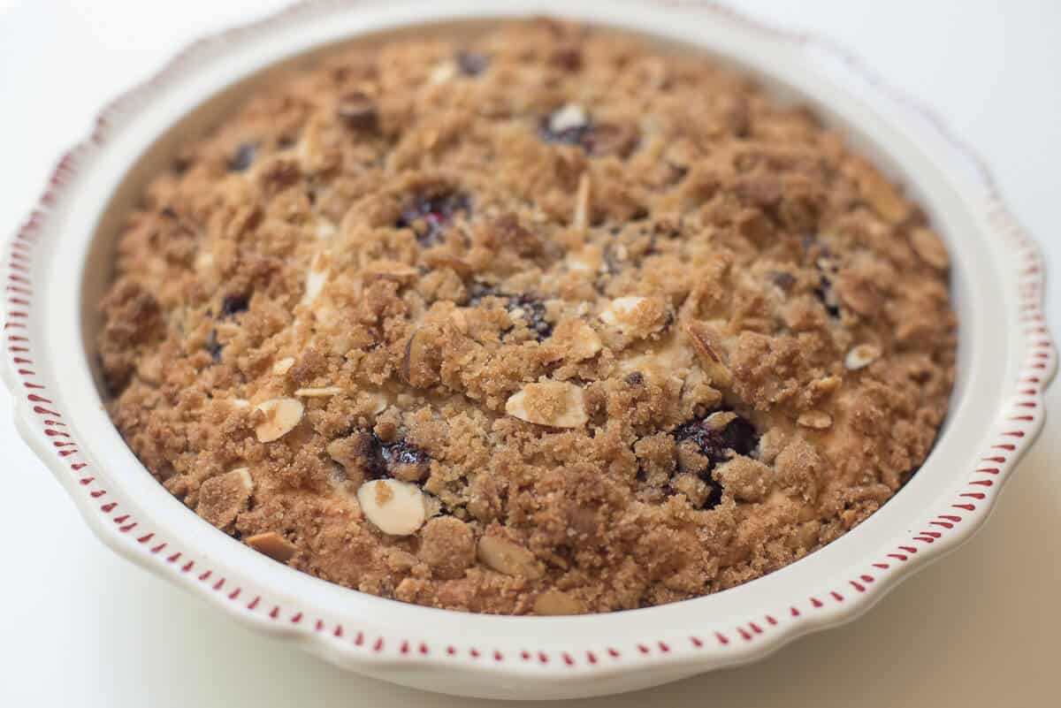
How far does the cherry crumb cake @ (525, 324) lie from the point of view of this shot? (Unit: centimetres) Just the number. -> 43.5
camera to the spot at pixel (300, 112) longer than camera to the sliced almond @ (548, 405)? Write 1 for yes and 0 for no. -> 1
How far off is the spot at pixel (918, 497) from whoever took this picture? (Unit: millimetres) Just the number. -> 414
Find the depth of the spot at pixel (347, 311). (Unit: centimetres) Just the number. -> 43.6
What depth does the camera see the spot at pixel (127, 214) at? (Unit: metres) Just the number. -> 0.497
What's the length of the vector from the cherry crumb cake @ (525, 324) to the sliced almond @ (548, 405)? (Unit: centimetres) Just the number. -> 2.8
